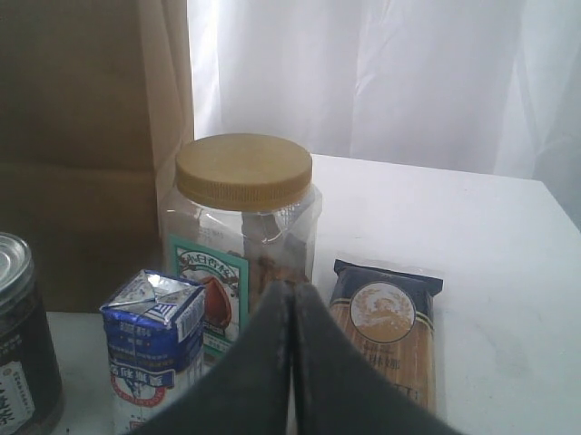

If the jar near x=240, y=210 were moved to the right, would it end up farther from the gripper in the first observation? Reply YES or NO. NO
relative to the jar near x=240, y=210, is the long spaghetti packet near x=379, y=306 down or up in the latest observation down
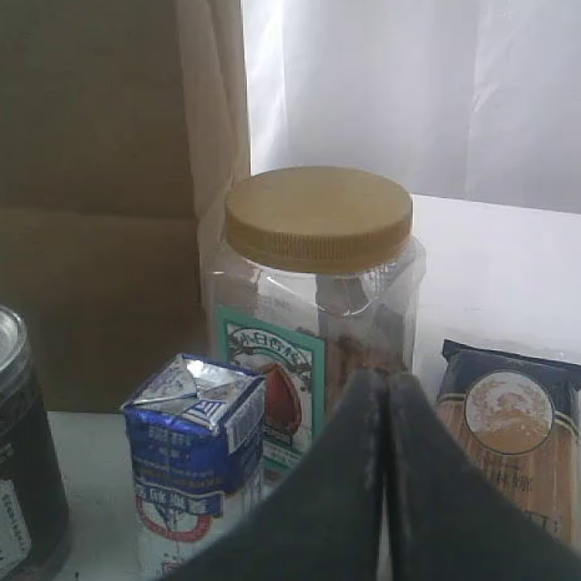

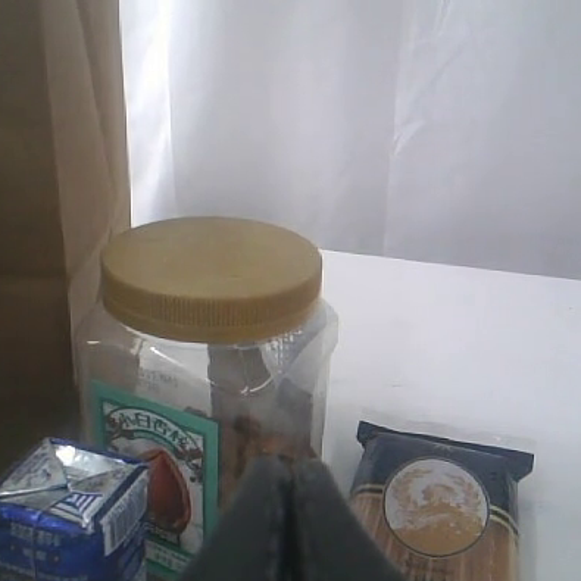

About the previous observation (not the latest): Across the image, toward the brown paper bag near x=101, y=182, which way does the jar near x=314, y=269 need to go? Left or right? left
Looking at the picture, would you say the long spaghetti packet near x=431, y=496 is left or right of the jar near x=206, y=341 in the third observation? right
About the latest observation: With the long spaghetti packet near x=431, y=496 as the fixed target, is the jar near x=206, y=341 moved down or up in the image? down
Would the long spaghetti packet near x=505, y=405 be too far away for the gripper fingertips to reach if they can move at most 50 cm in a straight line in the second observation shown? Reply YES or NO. NO
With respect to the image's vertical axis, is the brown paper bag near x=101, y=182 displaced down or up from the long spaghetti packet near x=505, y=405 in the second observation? up
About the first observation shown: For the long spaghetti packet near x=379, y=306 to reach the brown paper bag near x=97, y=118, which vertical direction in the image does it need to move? up
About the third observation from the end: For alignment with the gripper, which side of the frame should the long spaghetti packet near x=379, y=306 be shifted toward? left
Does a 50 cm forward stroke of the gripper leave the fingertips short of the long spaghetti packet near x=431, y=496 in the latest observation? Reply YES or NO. NO
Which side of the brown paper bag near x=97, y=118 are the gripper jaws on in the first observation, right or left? right
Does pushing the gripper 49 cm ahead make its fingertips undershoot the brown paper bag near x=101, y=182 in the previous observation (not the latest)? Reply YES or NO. NO
